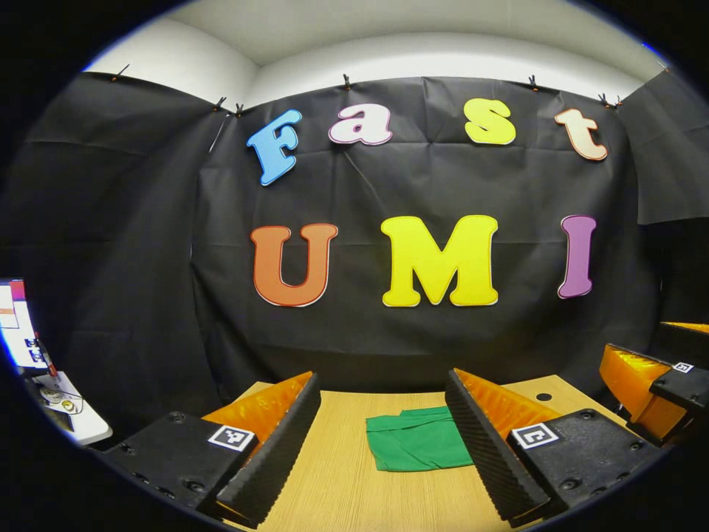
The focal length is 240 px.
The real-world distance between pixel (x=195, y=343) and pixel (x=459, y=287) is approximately 0.864 m.
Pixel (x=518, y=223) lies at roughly 0.505 m from the camera.
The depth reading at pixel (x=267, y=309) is 0.625 m.
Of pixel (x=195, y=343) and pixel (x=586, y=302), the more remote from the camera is pixel (x=195, y=343).
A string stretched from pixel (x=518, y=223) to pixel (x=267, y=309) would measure 0.734 m.
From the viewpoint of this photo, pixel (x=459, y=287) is 0.540 m away.
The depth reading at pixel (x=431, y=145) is 0.557 m.
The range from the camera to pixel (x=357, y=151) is 0.589 m.
